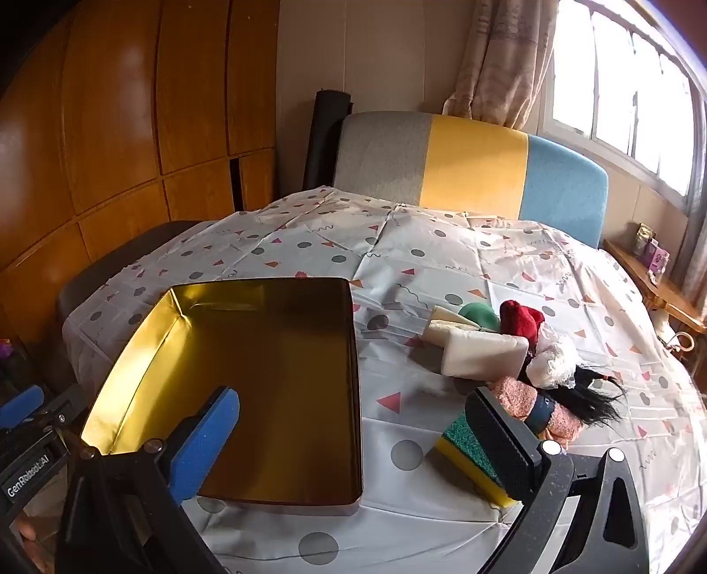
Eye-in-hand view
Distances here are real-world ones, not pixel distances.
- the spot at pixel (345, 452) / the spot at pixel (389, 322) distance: 190 mm
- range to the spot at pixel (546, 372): 225 mm
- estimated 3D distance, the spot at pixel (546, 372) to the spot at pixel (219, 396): 289 mm
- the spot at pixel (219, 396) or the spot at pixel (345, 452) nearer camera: the spot at pixel (219, 396)
